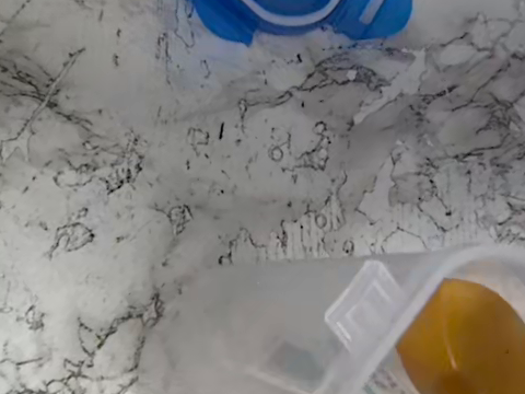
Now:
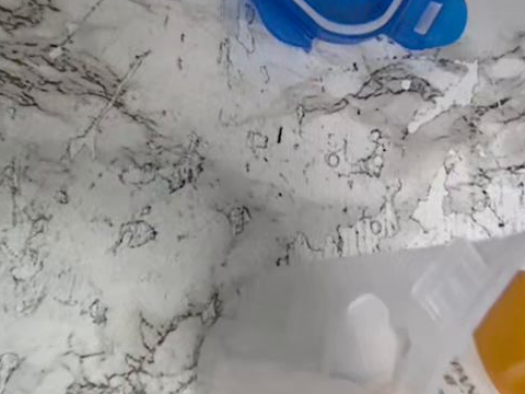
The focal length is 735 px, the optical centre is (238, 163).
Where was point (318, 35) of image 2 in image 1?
[260, 27]
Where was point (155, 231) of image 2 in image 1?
[93, 233]
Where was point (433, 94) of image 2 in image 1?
[379, 84]
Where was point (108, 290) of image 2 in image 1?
[45, 295]
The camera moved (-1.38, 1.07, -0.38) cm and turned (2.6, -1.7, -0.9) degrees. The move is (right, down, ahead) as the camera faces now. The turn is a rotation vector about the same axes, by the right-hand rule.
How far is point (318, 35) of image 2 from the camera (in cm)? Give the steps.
In image 1: (260, 27)
Lens distortion: small, but non-square pixels can throw off triangulation
Depth ≈ 28.0 cm
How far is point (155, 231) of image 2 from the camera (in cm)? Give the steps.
In image 1: (93, 233)
Lens distortion: small
With the camera's turn undone = (93, 233) rotated by (-2.6, 1.7, 0.9) degrees = (113, 264)
Disparity in x = 113 - 155 = -42 px
Pixels from centre = 113 - 238 = -125 px
Depth = (focal length × move right - pixels from centre × move ahead) / disparity = (735 × (-1.38) - (-125) × (-0.38)) / (-42) = (-1014.3 - 47.5) / (-42) = -1061.8 / (-42) = 25.3 cm
